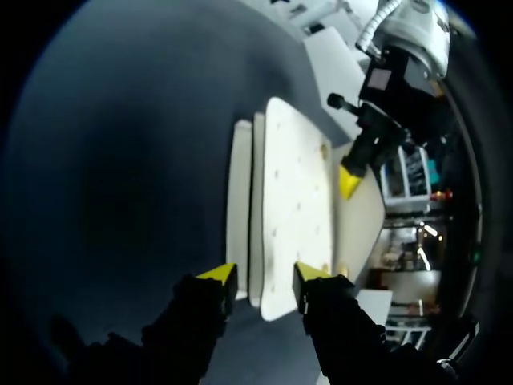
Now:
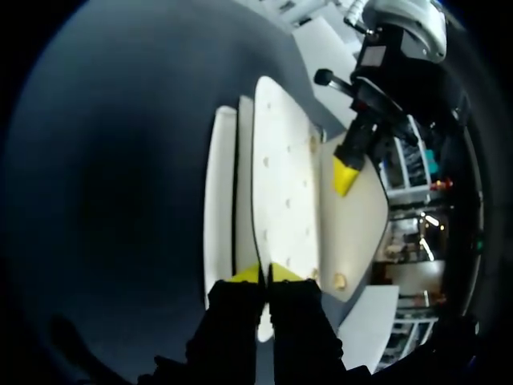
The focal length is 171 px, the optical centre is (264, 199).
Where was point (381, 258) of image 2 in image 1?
[378, 265]
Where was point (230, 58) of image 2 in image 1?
[246, 70]
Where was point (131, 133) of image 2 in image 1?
[159, 138]
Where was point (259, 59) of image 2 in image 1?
[272, 70]
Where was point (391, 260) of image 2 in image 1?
[388, 267]
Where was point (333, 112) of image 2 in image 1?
[338, 122]
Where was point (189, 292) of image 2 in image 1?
hidden
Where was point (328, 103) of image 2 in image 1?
[333, 113]
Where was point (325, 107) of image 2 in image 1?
[330, 117]
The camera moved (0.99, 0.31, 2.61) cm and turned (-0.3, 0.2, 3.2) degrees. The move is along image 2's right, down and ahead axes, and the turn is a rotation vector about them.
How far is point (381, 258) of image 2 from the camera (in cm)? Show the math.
In image 1: (378, 265)
Lens distortion: too large to triangulate
Estimated depth ~ 327.8 cm
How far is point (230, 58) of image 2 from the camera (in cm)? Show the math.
In image 1: (246, 70)
Lens distortion: too large to triangulate
Estimated depth ~ 17.9 cm
